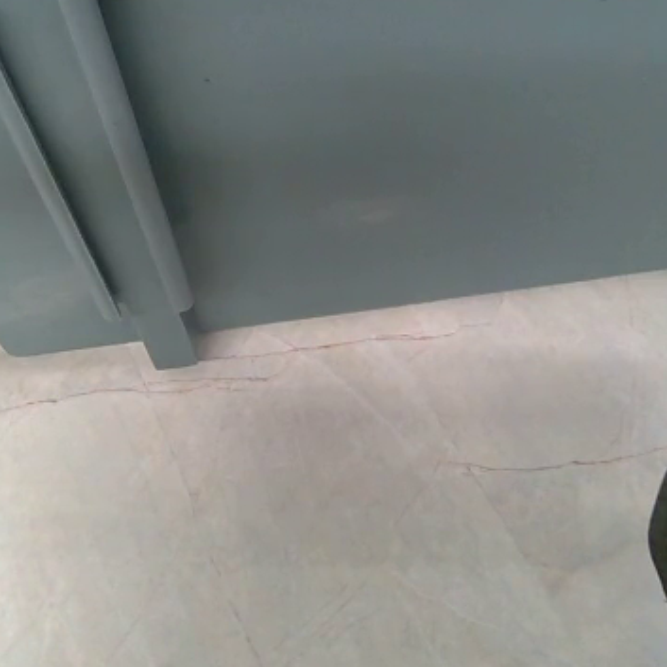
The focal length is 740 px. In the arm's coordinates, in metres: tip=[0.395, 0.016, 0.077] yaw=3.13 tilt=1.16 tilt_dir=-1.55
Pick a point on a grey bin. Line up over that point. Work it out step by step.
Grey bin: at (206, 53)
Spot straight below the gripper: (314, 631)
Offset right in the image ≈ -0.010 m
Offset up in the image ≈ 0.060 m
Image right, in the arm's axes = (cos(yaw), sin(yaw)) = (cos(3.13), sin(3.13)) = (-1.000, 0.012)
Image up, in the arm's axes = (-sin(yaw), cos(yaw)) = (-0.012, -1.000)
Move = offset right × image right + offset up × image up = -0.010 × (-1.000, 0.012) + 0.060 × (-0.012, -1.000) = (0.009, -0.060) m
New position = tip + move = (0.395, 0.016) + (0.009, -0.060) = (0.404, -0.044) m
Length of the move = √(0.009² + (-0.060)²) = 0.061 m
Lined up before the move (within 0.02 m)? 0.061 ≥ 0.02, so no
